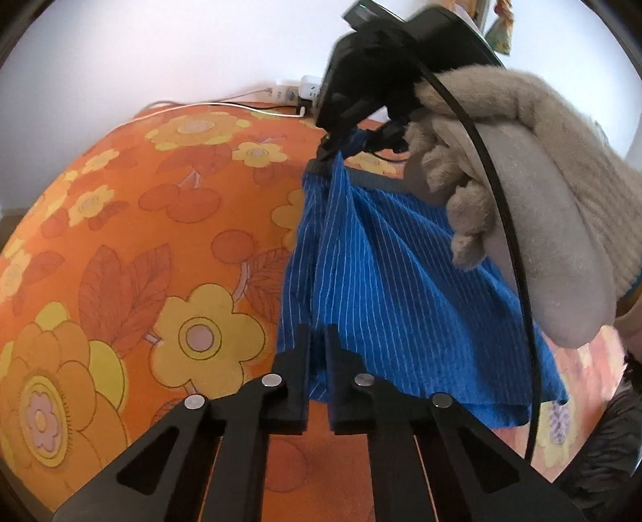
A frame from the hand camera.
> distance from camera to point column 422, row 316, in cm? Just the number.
14.5
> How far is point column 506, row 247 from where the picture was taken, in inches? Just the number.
3.0
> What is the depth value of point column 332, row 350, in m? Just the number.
0.096
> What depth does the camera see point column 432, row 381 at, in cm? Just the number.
11.9
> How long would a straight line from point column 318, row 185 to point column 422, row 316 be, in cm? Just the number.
14.0
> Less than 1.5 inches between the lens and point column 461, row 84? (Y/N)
N.
